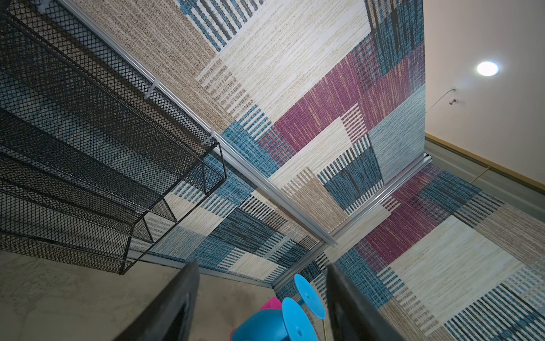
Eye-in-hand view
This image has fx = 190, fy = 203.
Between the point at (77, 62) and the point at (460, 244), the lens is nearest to the point at (77, 62).
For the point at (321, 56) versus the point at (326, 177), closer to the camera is the point at (321, 56).
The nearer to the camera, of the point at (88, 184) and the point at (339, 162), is the point at (88, 184).
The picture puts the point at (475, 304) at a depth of 0.607 meters.
